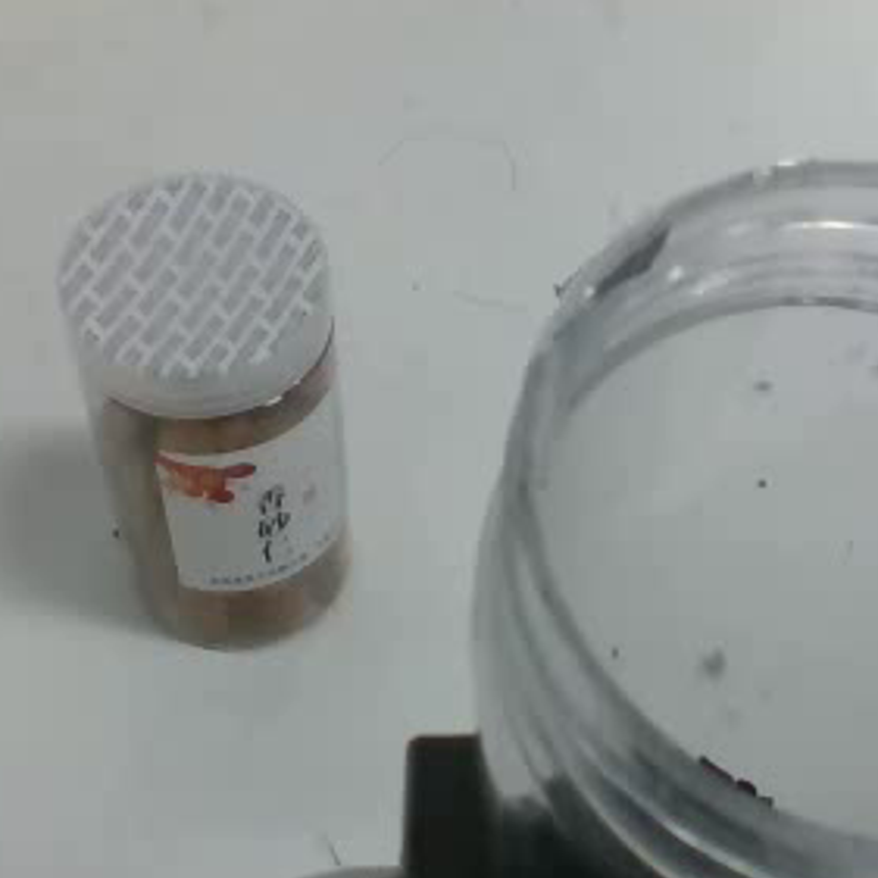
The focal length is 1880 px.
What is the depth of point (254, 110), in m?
0.638
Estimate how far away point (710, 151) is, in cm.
62.7
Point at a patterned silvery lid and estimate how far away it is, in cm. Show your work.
Position in the image: (192, 279)
Edge pixels: (60, 296), (326, 296)
Span in pixels = 326 - 60 = 266 px
Real span ≈ 6.1 cm
Distance from the camera = focal length × real span / span in pixels = 1880 × 6.1 / 266 = 43.1 cm
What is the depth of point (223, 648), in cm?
52.3
